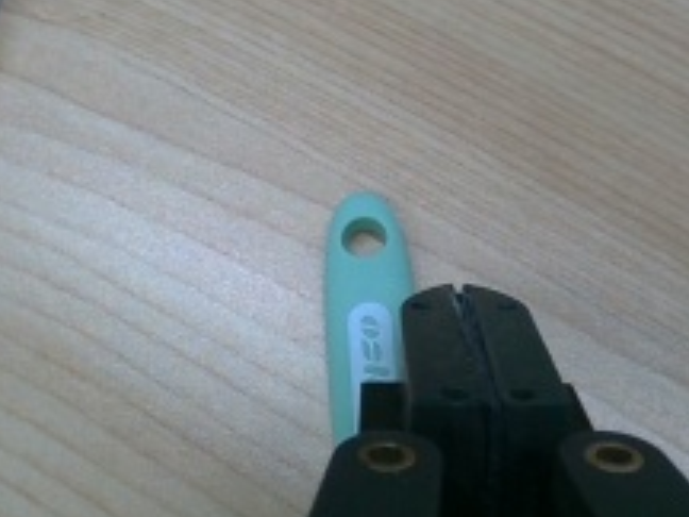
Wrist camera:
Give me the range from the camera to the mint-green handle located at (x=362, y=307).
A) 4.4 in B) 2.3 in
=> A) 4.4 in
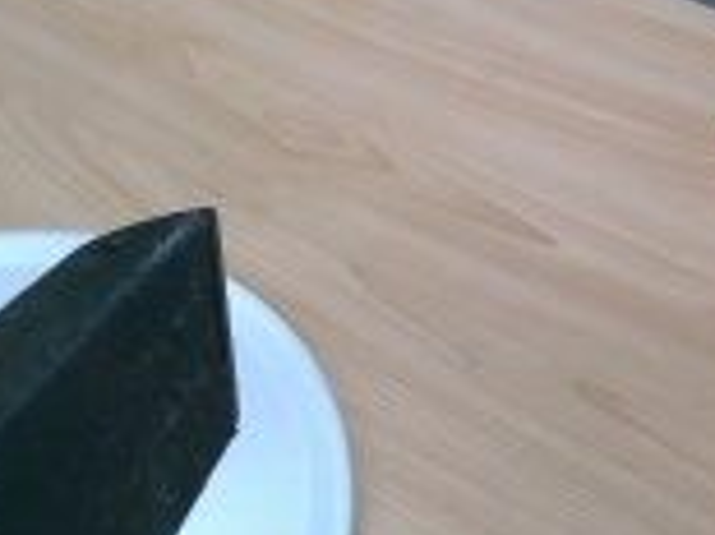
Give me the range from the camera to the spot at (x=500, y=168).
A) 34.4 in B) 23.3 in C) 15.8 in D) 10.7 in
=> C) 15.8 in
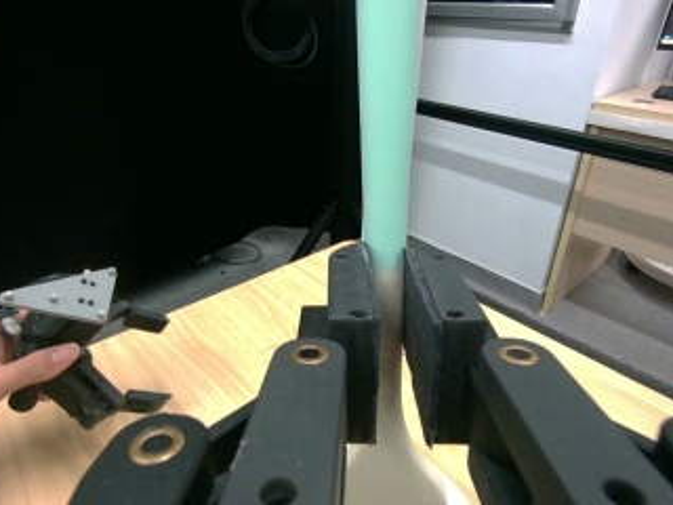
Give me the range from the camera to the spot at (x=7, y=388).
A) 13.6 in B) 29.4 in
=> A) 13.6 in
